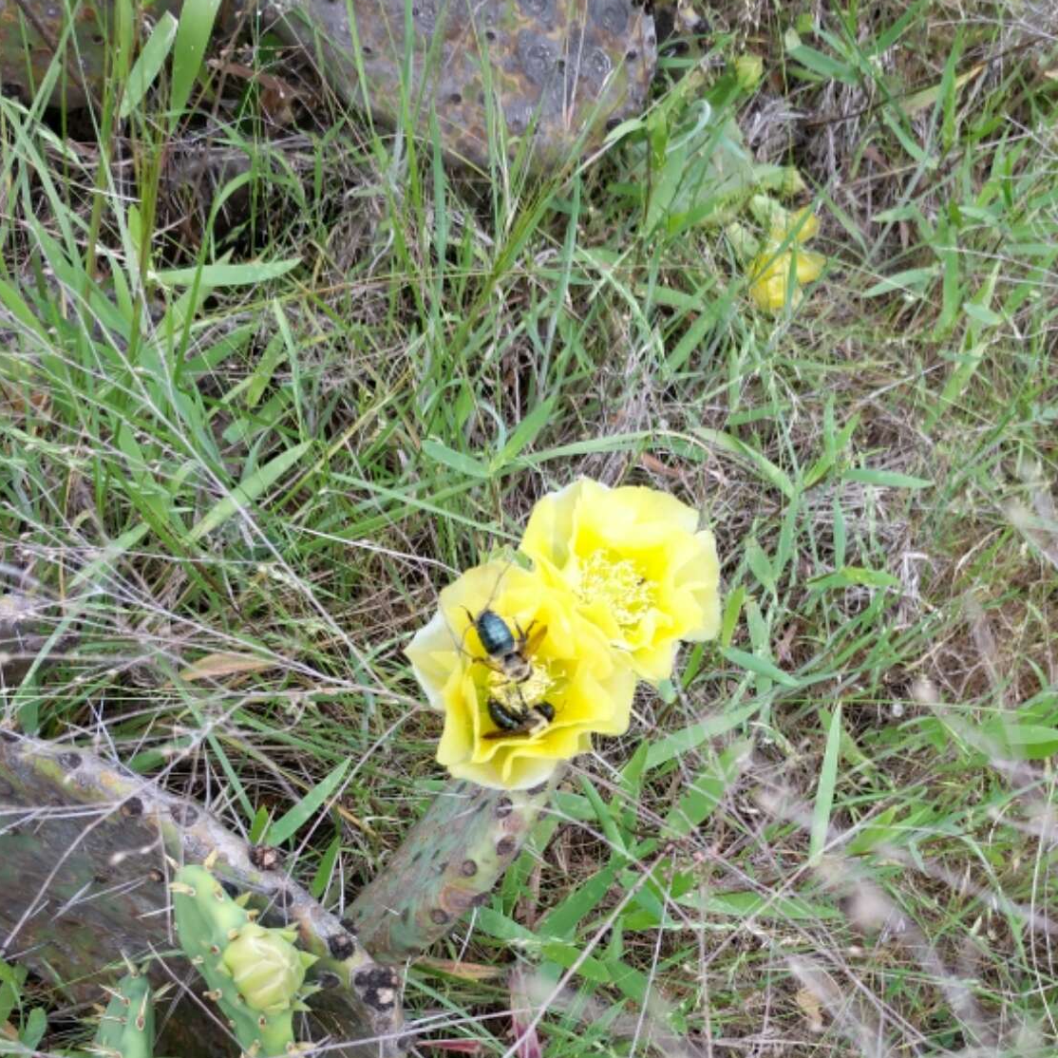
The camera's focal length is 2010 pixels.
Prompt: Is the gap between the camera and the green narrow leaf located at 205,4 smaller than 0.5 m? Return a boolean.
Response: False

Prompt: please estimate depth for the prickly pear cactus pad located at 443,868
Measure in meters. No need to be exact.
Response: Close to 0.65 m.

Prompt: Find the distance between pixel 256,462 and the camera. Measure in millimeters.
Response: I'd estimate 831 mm.

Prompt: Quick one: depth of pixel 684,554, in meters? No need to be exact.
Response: Pixel 684,554 sits about 0.64 m away.

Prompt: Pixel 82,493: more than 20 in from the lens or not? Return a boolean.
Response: True

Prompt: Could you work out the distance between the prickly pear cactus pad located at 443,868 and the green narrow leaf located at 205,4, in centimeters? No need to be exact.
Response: They're about 35 cm apart.

